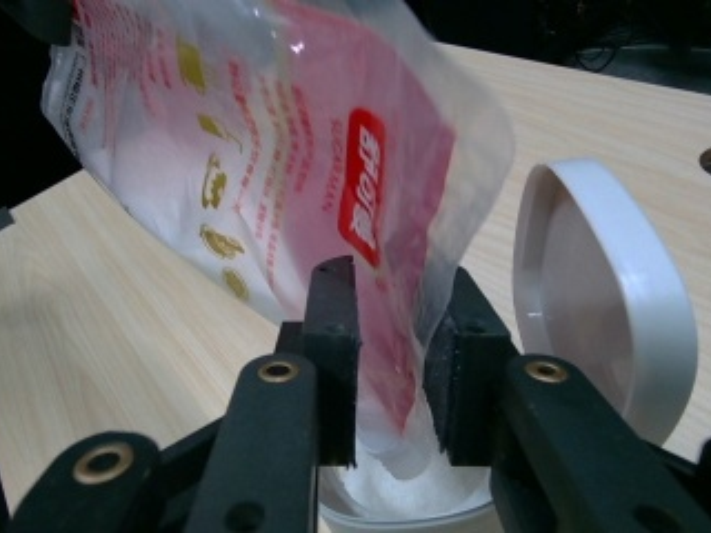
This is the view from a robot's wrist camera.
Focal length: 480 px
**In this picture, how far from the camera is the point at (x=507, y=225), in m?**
Maybe 0.362 m.

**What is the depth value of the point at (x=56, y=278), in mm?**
It's about 427 mm away.

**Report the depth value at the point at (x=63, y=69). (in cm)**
It's roughly 17.9 cm from the lens.

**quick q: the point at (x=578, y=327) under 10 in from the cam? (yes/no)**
yes

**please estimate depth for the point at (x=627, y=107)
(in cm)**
43.4 cm.

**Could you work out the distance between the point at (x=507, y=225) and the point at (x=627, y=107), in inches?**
~7.3 in

